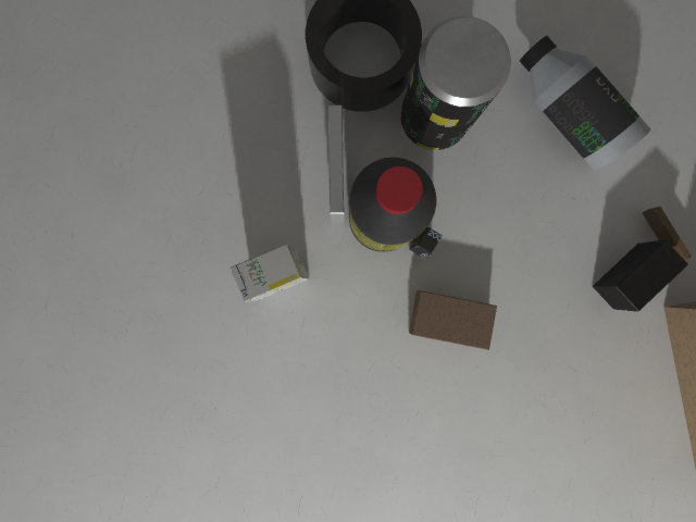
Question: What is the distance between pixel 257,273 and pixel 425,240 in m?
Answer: 0.142

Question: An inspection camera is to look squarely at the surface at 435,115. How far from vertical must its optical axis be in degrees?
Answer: 90

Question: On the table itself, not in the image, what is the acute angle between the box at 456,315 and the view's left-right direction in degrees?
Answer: 11

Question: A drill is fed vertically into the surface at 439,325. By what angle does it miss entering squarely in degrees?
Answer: 0

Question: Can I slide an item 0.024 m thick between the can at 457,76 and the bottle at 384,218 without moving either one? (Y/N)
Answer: Y

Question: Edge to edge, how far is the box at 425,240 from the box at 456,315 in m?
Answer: 0.031

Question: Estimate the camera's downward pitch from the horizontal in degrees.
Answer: 87

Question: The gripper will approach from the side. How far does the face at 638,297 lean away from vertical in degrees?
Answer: 90

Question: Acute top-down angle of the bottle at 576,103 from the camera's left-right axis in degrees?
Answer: 50

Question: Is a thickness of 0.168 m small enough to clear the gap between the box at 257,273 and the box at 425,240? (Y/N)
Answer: N

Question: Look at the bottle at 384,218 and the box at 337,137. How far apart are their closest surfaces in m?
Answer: 0.004

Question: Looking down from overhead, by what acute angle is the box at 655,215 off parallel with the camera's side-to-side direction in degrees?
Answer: 59

